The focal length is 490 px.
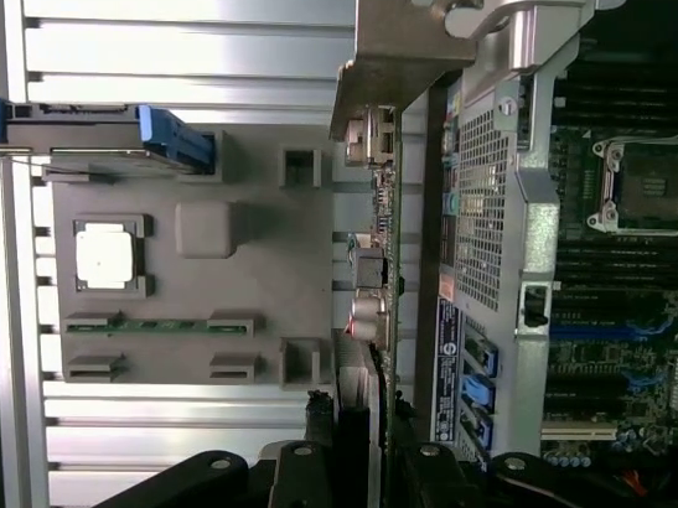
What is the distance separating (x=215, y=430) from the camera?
40.9 cm

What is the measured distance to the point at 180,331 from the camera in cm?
36.7

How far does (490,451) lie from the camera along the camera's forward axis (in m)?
0.26

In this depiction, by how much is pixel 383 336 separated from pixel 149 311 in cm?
30.3

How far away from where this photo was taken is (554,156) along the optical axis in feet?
1.23

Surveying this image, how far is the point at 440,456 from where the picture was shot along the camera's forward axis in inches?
4.16

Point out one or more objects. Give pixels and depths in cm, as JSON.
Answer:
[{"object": "gpu", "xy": [382, 271], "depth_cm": 13.7}]

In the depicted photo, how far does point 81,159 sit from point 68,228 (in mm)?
150

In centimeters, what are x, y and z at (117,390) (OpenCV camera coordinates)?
(-18.5, 11.4, 40.1)

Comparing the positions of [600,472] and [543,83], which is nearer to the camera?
[543,83]

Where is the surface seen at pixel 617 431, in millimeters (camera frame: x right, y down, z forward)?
(230, 147, 398)

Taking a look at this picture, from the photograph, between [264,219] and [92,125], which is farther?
[264,219]

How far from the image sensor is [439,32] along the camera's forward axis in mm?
97

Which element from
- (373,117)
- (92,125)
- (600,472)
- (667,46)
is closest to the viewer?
(373,117)

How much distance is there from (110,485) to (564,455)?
0.38 m

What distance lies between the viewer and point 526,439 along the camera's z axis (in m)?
0.24

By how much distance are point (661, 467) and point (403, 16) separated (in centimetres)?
43.4

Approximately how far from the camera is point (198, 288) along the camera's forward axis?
1.279ft
